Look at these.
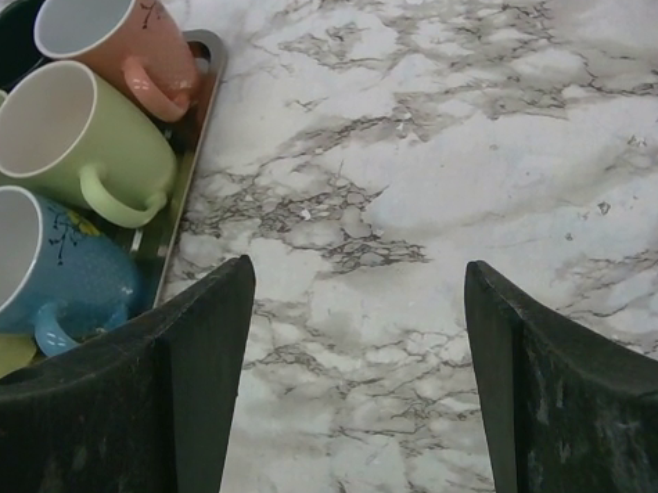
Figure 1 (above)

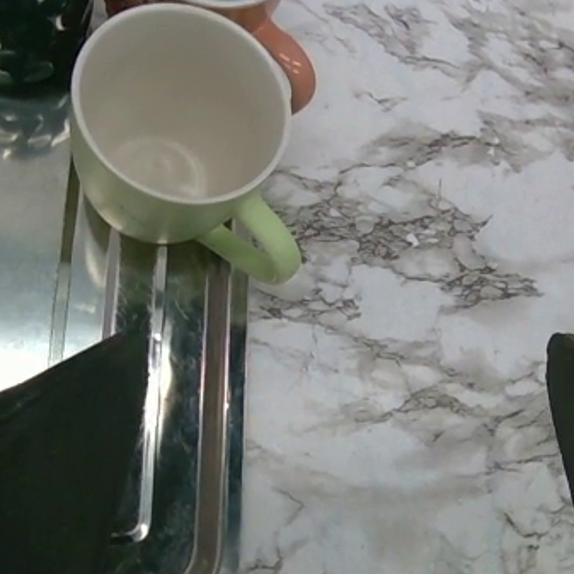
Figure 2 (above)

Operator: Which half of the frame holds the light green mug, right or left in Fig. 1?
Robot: Left.
